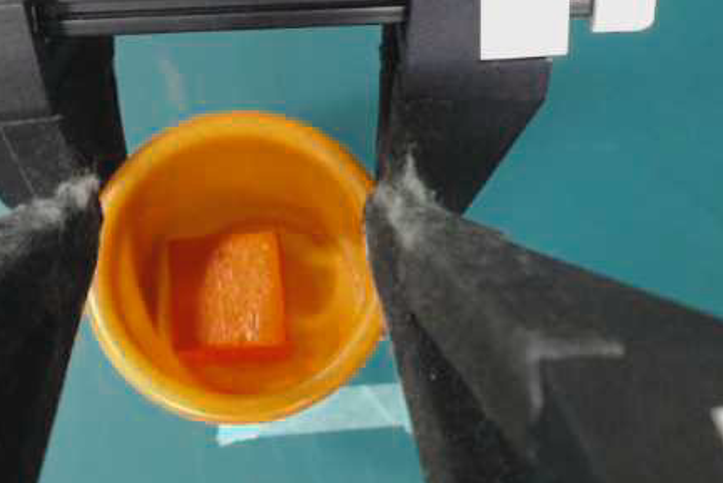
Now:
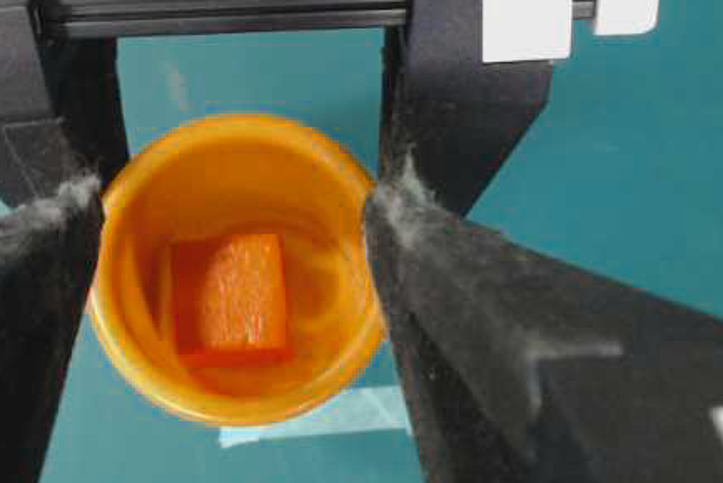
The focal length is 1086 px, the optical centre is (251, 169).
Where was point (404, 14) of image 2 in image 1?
[402, 11]
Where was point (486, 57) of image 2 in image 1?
[484, 55]
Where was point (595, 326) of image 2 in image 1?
on the gripper
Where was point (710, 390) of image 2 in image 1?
on the gripper
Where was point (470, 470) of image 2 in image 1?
on the gripper
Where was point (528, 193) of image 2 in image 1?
[527, 191]
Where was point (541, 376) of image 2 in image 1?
on the gripper
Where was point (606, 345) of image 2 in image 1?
on the gripper
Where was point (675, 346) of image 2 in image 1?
on the gripper
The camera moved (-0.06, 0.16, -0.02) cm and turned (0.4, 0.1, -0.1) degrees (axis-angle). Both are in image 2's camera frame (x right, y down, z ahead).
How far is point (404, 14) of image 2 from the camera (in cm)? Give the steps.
Match in image 1: (402, 11)
Lens distortion: small
Corrected for the turn = (402, 11) rotated by (-0.4, -0.1, 0.1) degrees = (400, 19)
Disparity in y = 19 - 14 = 5 px, too small to triangulate
Depth by eye ~ 14.8 cm
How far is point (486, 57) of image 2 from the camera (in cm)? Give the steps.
Match in image 1: (484, 55)
Lens distortion: small
Corrected for the turn = (484, 55) rotated by (-0.4, -0.1, 0.1) degrees = (482, 63)
Disparity in y = 63 - 57 = 6 px, too small to triangulate
Depth by eye ~ 14.3 cm
